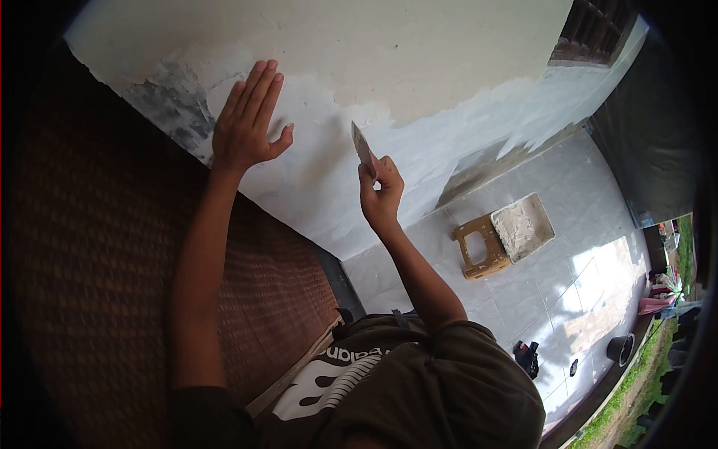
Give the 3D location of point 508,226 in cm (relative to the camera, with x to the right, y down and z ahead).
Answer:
(76.8, -2.1, 99.8)

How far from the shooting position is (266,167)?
1.325 ft

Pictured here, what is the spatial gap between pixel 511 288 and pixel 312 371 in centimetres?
158.9

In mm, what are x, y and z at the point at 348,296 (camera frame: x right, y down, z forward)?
(-69, 464, 1572)

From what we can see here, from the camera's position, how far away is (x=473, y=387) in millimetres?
167

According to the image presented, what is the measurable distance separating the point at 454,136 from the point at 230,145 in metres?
0.635

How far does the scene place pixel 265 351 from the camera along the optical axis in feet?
1.576

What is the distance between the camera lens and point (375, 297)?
4.627 feet

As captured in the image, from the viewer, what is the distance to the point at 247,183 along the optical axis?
42.5 cm

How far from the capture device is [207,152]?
0.948 feet

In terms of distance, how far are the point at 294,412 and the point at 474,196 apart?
1.739m

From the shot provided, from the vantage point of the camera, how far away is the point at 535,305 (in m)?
1.290

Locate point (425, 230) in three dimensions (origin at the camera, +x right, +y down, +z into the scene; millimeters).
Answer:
(464, 4, 1552)

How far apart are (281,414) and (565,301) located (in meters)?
2.168

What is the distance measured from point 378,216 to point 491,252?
0.968 meters

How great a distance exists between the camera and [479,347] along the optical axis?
0.252 m

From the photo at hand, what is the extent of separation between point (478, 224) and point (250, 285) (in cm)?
114.4

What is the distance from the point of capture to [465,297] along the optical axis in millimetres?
1375
